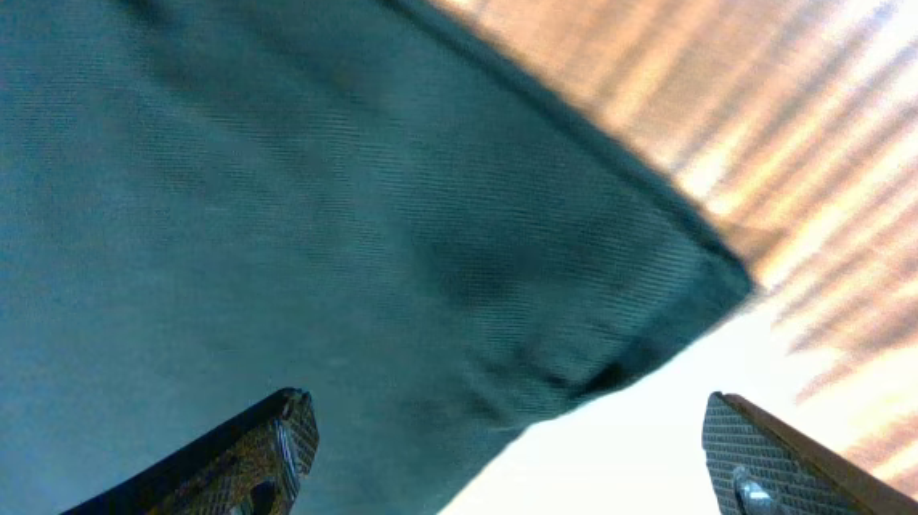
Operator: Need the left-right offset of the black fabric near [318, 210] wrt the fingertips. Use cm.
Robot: 4.1 centimetres to the left
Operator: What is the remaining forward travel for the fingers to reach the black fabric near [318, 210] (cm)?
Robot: 3.1 centimetres
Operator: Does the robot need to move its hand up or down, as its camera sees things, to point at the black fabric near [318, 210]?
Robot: up
